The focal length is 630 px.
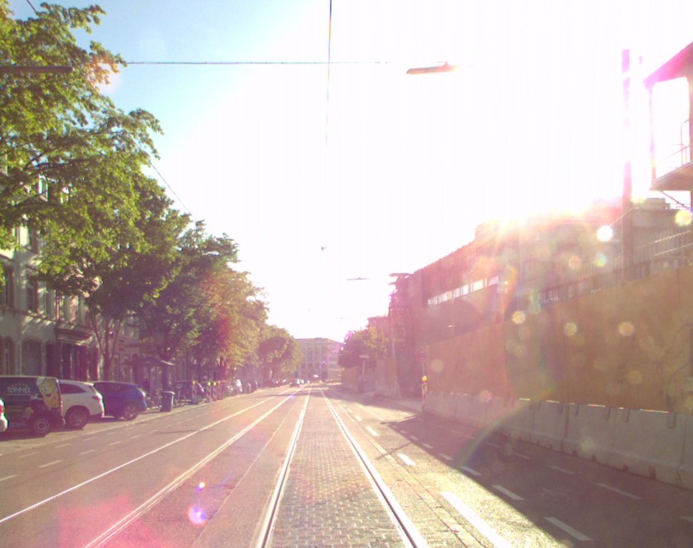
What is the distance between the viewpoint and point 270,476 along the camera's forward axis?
31.0 ft

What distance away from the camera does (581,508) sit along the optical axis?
280 inches

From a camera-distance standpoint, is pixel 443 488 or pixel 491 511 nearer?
pixel 491 511

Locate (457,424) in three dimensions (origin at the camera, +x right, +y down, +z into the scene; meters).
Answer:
(3.79, 5.17, 21.45)

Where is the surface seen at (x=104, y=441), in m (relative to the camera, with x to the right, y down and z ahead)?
(-6.53, 4.40, 16.02)

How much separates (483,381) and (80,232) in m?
12.1

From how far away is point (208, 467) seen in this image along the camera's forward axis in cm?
1045

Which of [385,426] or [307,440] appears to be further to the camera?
[385,426]

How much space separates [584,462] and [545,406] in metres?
2.92

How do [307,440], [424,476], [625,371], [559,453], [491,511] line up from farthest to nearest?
[307,440]
[559,453]
[625,371]
[424,476]
[491,511]

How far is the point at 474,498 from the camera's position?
754 cm

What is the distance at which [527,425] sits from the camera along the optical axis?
14845mm

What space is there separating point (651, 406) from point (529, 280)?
67.2 m

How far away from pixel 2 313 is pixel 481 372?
2145cm

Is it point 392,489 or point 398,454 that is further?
point 398,454

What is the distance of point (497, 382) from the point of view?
58.2ft

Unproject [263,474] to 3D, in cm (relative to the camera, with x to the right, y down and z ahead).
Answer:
(-133, 316, 962)

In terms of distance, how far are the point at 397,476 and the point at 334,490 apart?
5.02 feet

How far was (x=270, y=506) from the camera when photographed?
7079 millimetres

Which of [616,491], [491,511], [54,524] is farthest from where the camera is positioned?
[616,491]

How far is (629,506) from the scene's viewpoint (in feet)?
24.0

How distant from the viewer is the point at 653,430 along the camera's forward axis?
9518 mm

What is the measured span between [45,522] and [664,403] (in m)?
8.51
